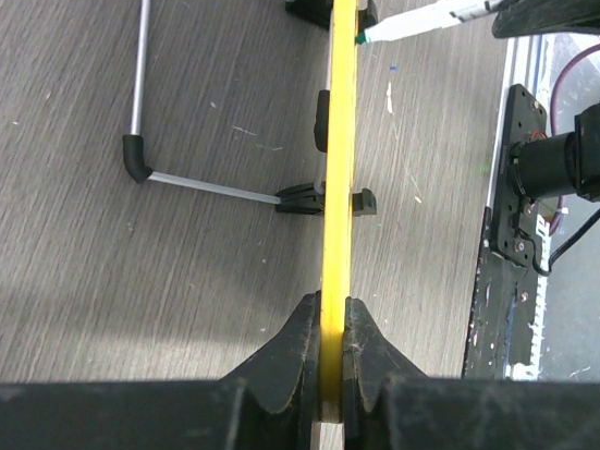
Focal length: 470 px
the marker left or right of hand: Right.
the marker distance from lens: 0.172 m.
